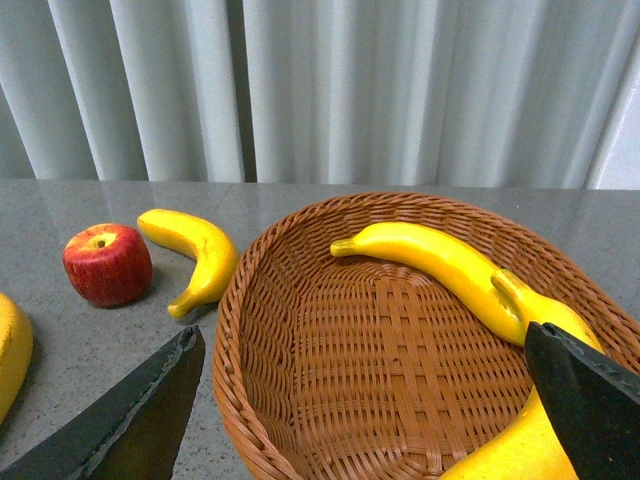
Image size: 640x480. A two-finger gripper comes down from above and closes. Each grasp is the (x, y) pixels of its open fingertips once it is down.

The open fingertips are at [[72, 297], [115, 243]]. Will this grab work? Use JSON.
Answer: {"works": true}

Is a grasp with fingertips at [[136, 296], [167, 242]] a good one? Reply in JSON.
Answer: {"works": false, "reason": "slips"}

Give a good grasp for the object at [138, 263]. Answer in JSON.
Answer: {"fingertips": [[54, 281], [161, 253]]}

